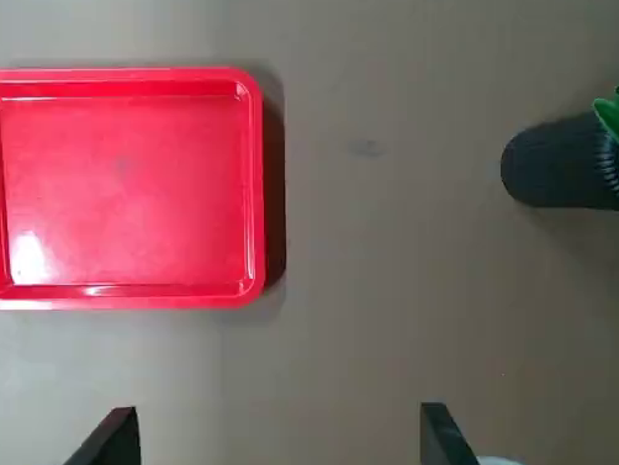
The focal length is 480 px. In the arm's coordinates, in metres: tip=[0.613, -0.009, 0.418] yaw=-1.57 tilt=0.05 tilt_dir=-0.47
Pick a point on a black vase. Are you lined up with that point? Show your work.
Black vase: at (559, 164)
Going straight down, the gripper lands at: (296, 261)
Error right in the image ≈ 0.244 m
Error up in the image ≈ 0.104 m
Image right, in the arm's axes = (cos(yaw), sin(yaw)) = (cos(-1.57), sin(-1.57)) = (0.001, -1.000)
Image up, in the arm's axes = (-sin(yaw), cos(yaw)) = (1.000, 0.001)
Move = error right × image right + error up × image up = 0.244 × (0.001, -1.000) + 0.104 × (1.000, 0.001) = (0.104, -0.244) m
Goal = tip + move = (0.613, -0.009) + (0.104, -0.244) = (0.717, -0.253) m
Length of the move = √(0.104² + (-0.244)²) = 0.265 m
Lined up (within 0.02 m)? 0.265 ≥ 0.02, so no
